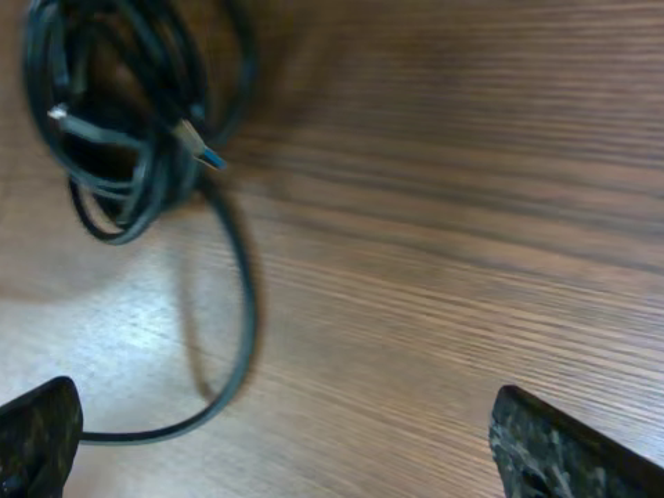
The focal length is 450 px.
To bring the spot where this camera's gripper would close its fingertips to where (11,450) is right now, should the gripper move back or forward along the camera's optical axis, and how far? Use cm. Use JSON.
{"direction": "back", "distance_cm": 2.8}

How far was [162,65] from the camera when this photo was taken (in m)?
0.179

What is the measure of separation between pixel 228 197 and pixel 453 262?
0.095m

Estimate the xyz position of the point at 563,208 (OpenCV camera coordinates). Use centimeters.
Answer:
(6.9, -1.2, 14.1)

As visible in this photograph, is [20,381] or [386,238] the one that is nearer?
[386,238]

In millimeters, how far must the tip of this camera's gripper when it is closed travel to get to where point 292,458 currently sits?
120

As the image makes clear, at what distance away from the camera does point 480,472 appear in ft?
0.542

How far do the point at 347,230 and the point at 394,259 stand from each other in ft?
0.067

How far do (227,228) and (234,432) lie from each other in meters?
0.098

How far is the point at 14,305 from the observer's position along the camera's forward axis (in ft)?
0.885

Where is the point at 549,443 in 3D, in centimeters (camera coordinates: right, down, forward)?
(3.7, 3.3, 7.9)

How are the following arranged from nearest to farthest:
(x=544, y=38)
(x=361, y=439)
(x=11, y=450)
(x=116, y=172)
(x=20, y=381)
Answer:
1. (x=11, y=450)
2. (x=544, y=38)
3. (x=361, y=439)
4. (x=116, y=172)
5. (x=20, y=381)

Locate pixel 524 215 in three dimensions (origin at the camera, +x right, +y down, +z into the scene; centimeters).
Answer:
(6.0, -1.1, 14.6)

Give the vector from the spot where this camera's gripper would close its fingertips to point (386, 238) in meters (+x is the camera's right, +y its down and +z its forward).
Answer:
(0.029, -0.038, 0.070)

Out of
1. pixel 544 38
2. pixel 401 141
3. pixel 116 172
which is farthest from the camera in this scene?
pixel 116 172

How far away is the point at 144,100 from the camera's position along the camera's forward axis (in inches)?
7.77

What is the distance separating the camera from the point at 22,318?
268 mm

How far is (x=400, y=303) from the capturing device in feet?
0.547

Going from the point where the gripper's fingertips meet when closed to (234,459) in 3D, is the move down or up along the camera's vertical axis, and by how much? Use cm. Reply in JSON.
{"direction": "down", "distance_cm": 6.8}

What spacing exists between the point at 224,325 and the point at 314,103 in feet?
0.344

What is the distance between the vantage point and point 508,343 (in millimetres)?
154

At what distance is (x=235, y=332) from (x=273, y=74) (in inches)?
4.38

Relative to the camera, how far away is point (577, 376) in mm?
148

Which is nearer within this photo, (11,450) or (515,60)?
(11,450)

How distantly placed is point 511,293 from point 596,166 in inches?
1.78

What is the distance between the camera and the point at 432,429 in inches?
6.69
